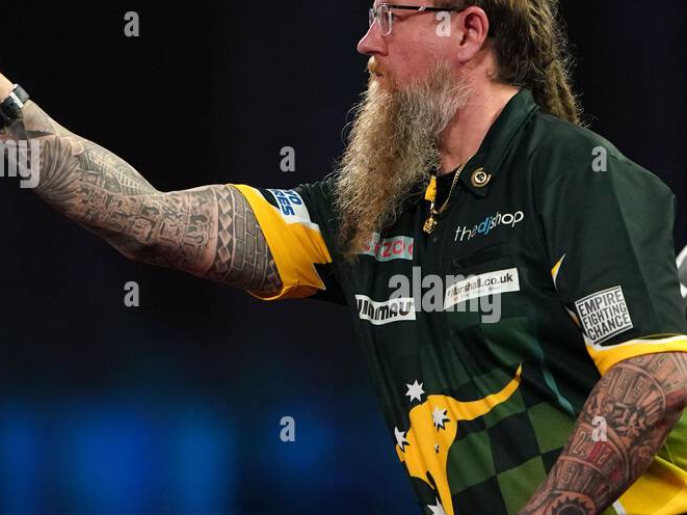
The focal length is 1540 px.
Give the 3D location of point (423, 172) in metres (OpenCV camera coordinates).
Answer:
(0.13, -0.14, 2.47)

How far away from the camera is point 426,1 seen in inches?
98.5

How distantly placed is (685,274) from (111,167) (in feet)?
3.90

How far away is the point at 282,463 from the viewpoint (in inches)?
176

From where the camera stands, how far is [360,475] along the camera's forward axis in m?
4.50

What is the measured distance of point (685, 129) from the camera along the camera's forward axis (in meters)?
4.63

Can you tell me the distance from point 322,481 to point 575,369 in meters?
2.33

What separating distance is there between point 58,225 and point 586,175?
2667 millimetres

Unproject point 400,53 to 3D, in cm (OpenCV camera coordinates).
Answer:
(9, -33, 250)

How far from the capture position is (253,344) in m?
4.59

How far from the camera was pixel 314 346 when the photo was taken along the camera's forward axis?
464 centimetres

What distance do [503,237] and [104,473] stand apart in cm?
243

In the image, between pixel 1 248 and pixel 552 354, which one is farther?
pixel 1 248

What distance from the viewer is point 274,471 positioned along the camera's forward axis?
14.6 feet

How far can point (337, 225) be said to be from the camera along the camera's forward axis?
2574 millimetres

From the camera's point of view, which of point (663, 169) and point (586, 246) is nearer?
point (586, 246)

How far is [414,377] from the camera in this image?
2331 millimetres

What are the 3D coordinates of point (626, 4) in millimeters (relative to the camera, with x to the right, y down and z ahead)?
(846, -757, 4617)

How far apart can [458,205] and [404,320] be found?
199 mm

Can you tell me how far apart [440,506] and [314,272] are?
486 millimetres
